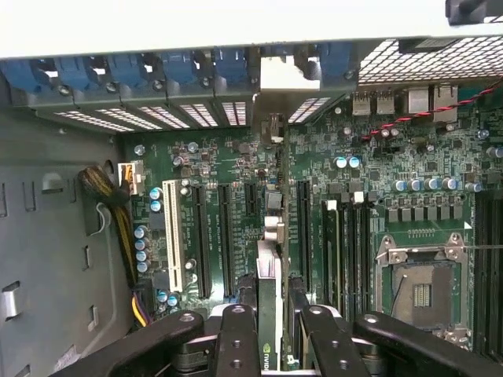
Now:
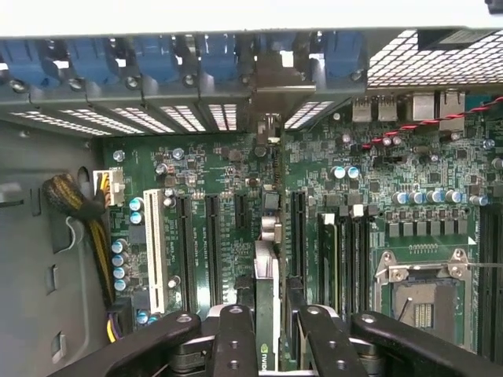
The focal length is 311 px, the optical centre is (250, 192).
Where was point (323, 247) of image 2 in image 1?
[327, 232]
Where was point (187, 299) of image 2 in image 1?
[202, 280]
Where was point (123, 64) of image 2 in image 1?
[150, 70]
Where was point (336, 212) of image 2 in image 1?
[338, 199]
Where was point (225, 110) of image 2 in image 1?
[236, 107]
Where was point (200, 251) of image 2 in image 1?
[213, 236]
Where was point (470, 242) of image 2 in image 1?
[466, 226]
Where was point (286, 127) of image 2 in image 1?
[291, 122]
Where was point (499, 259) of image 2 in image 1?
[493, 242]
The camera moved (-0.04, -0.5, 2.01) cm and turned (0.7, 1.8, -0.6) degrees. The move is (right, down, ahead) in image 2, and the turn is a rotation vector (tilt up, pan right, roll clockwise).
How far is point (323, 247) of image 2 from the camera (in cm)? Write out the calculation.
Match in image 1: (327, 232)
Lens distortion: small
With the camera's turn undone = (327, 232) rotated by (-0.7, -1.8, 0.6) degrees = (316, 236)
Shift in y = 236 − 247 = -11 px
Pixels from centre = 236 − 192 = 44 px
Depth = (focal length × move down − pixels from centre × move ahead) ÷ shift = (311 × (-0.5) − 44 × 2.01) ÷ (-11) = (-155.5 − 88.44) ÷ (-11) = -243.94 ÷ (-11) = 22.2 cm
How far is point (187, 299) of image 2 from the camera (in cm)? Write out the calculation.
Match in image 1: (202, 280)
Lens distortion: small
With the camera's turn undone = (202, 280) rotated by (-0.7, -1.8, 0.6) degrees = (191, 284)
Shift in y = 284 − 299 = -15 px
Pixels from centre = 284 − 192 = 92 px
Depth = (focal length × move down − pixels from centre × move ahead) ÷ shift = (311 × (-0.5) − 92 × 2.01) ÷ (-15) = (-155.5 − 184.92) ÷ (-15) = -340.42 ÷ (-15) = 22.7 cm
